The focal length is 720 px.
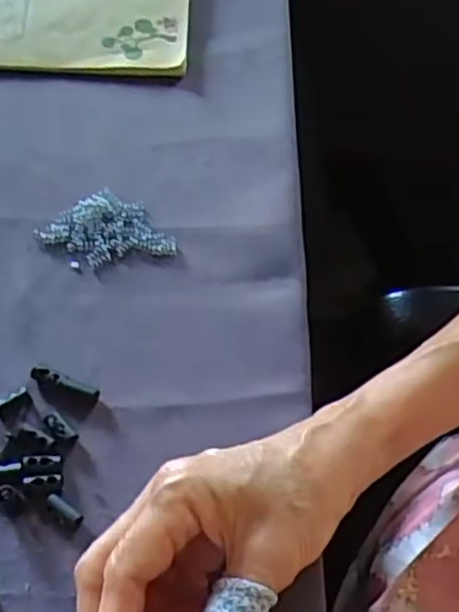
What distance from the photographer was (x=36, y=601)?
305 millimetres

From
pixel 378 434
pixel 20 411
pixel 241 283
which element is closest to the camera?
pixel 378 434

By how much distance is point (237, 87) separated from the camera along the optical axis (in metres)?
0.481

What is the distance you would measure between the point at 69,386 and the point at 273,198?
0.542ft

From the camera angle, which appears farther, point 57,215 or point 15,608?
point 57,215

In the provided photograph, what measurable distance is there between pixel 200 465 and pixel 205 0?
37.4cm

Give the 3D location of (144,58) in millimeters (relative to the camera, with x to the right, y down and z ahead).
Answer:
(-56, -162, 489)

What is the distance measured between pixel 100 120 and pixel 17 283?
0.128 m

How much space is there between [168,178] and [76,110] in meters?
0.079

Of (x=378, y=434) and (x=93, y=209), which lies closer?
(x=378, y=434)

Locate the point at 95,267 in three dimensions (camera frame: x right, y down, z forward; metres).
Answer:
(-0.075, -0.021, 0.402)

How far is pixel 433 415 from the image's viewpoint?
0.308 metres

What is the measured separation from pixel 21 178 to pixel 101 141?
5.5 centimetres

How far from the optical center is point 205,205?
43.1 cm

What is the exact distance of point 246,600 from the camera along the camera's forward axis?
25.0 centimetres

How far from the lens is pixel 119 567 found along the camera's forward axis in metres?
0.253

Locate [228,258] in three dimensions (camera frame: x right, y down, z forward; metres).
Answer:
(0.000, -0.026, 0.408)

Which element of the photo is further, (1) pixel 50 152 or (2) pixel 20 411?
(1) pixel 50 152

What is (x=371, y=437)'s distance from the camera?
0.953 feet

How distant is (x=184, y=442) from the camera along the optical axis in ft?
1.158

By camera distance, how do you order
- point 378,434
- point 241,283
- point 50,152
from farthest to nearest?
point 50,152
point 241,283
point 378,434

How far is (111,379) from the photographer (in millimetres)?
364

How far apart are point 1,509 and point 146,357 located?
0.343 feet
